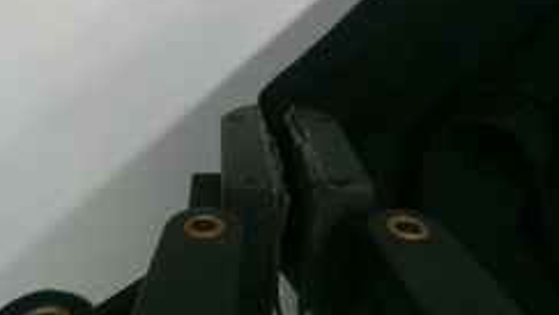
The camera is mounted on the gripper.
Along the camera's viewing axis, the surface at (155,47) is 221 mm out.
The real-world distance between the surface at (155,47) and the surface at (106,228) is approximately 83 mm.
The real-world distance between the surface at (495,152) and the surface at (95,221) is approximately 156 mm.
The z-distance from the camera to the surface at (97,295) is 190 mm.
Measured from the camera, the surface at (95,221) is 197 mm away.
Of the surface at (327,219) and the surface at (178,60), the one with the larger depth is the surface at (178,60).
